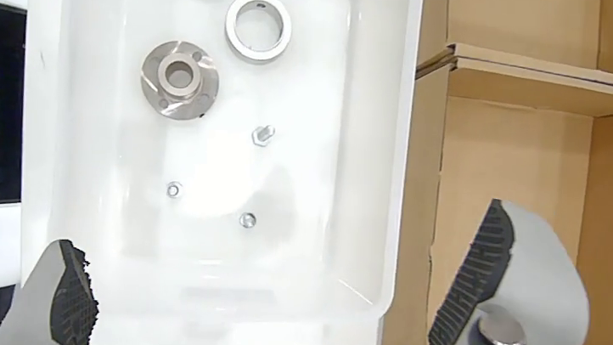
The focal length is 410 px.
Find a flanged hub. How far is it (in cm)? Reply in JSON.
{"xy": [181, 82], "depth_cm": 29.2}
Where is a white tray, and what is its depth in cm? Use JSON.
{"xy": [396, 121], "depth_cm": 24.6}
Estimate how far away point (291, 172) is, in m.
0.328
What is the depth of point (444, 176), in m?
0.352
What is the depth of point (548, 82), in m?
0.294
